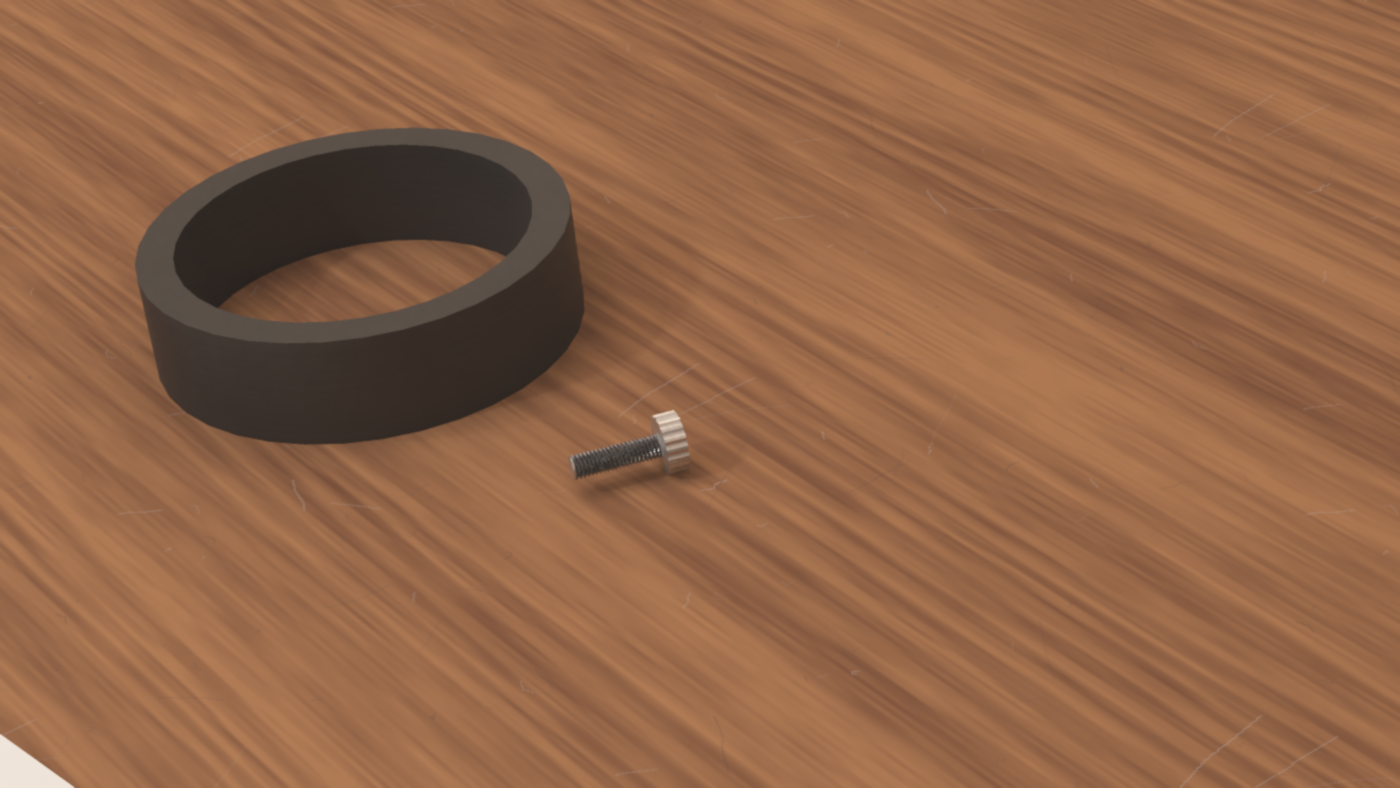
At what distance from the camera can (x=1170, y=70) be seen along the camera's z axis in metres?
0.76

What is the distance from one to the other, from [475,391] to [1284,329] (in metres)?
0.16

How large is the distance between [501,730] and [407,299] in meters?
0.16

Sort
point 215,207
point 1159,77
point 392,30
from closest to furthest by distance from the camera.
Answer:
point 215,207 → point 1159,77 → point 392,30

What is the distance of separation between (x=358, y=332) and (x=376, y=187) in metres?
0.08

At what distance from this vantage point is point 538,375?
0.67m

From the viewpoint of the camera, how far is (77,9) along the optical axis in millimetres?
858

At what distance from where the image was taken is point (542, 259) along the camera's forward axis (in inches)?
26.24

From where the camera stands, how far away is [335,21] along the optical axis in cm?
83.5

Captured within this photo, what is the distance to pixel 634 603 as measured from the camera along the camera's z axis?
601 mm

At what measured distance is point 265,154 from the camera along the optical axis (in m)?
0.72

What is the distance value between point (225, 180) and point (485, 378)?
0.291 ft

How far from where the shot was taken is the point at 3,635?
614mm

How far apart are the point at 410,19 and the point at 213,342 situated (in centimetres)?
19.6

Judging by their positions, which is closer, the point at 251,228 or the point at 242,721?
the point at 242,721

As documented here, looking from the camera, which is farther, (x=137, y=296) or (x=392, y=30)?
(x=392, y=30)

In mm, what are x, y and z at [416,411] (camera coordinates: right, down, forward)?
(-57, 4, 658)

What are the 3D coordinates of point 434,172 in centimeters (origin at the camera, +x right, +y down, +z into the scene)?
(-5.8, -4.9, 71.9)

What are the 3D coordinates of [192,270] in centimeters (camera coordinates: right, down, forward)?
(-10.9, -2.6, 70.0)

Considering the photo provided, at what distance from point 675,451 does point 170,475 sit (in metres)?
0.10

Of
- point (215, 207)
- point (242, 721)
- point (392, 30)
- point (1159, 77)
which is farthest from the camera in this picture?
point (392, 30)

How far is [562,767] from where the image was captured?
1.844ft

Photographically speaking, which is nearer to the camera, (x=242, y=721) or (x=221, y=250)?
(x=242, y=721)
